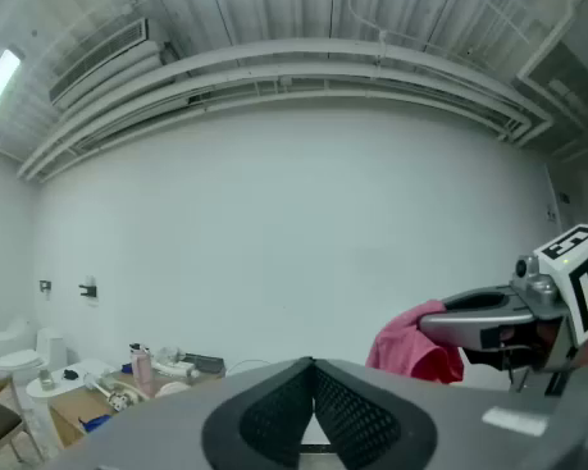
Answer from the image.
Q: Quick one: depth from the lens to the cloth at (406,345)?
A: about 0.14 m
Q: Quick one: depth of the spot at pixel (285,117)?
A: about 1.47 m
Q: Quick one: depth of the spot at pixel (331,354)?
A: about 1.01 m
